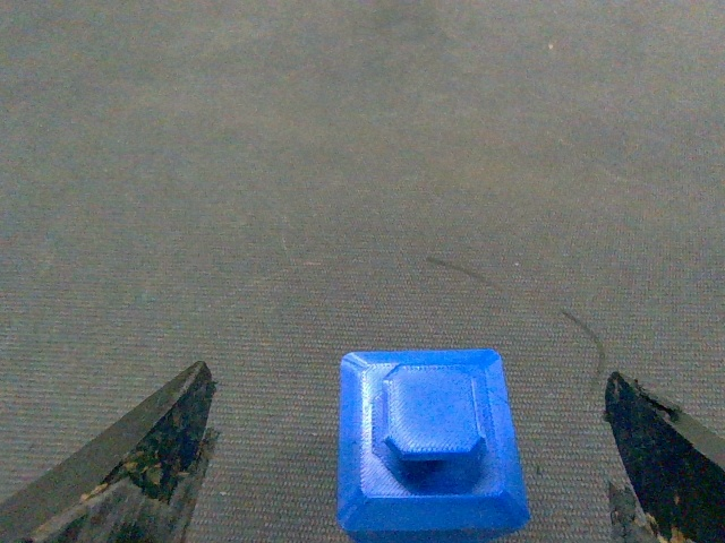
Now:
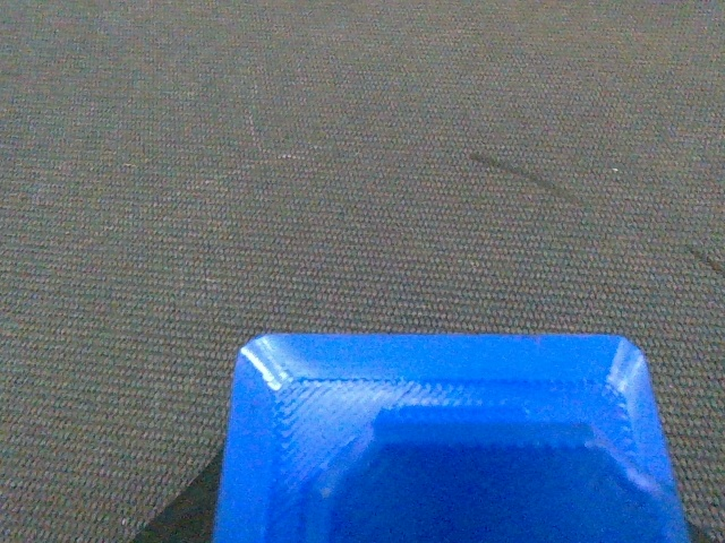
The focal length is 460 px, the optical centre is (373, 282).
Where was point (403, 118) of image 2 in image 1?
[385, 233]
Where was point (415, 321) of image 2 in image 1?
hidden
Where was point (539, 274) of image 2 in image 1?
[473, 328]
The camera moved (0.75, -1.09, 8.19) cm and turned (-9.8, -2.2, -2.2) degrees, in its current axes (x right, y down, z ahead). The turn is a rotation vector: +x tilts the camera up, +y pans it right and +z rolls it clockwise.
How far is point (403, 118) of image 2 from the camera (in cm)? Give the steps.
In image 1: (385, 233)
Lens distortion: small
With the camera's turn undone = (385, 233) rotated by (9.8, 2.2, 2.2) degrees = (407, 152)
Shift in y = 152 - 118 = 34 px
Pixels from centre = 152 - 282 = -130 px
Depth = (focal length * move down - pixels from centre * move ahead) / shift = (460 * (-1.09) - (-130) * 8.19) / 34 = (-501.4 - (-1064.7)) / 34 = 563.3 / 34 = 16.6 cm
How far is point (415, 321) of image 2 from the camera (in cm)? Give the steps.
In image 1: hidden, so can't triangulate
Depth: about 11.9 cm
